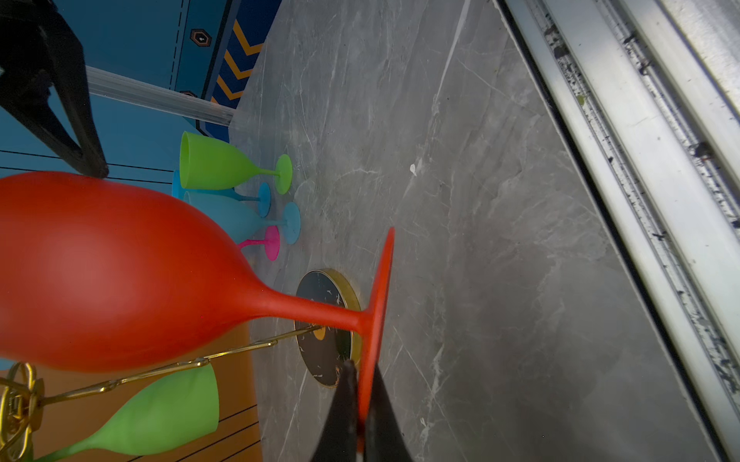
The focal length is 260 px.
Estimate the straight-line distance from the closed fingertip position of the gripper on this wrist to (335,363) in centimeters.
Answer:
28.3

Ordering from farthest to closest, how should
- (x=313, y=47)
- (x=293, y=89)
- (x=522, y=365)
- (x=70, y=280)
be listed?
(x=293, y=89) → (x=313, y=47) → (x=522, y=365) → (x=70, y=280)

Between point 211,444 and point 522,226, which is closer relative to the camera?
point 522,226

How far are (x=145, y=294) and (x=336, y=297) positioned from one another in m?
0.27

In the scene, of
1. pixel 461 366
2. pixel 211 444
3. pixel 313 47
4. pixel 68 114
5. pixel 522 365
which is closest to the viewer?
pixel 68 114

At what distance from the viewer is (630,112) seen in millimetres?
163

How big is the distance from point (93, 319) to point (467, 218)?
243 mm

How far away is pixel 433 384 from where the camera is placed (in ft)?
0.86

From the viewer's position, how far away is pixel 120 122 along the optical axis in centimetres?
67.1

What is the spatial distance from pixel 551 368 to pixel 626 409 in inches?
1.55

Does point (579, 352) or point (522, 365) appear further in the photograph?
point (522, 365)

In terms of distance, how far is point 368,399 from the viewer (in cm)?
7.2

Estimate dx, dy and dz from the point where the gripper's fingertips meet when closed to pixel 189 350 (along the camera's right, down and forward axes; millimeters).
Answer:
(-69, -3, 12)

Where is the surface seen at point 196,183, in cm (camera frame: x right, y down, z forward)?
(-25.1, -6.2, 39.7)

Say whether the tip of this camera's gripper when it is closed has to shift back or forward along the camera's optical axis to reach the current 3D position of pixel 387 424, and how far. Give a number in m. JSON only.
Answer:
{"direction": "back", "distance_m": 0.030}

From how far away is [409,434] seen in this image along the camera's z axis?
0.28m

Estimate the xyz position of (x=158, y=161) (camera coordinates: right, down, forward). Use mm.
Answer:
(-543, -162, 695)

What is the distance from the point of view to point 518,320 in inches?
8.09

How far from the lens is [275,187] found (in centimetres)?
54.6

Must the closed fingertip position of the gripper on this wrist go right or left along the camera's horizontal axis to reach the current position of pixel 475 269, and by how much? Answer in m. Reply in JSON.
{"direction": "right", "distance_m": 0.103}

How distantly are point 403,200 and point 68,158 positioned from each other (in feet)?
0.89

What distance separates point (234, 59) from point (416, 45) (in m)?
0.62

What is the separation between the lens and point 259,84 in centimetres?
61.4

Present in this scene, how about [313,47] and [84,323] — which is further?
[313,47]

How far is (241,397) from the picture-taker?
639 millimetres

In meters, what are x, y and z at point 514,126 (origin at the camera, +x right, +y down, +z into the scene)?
(0.124, -0.075, 0.209)
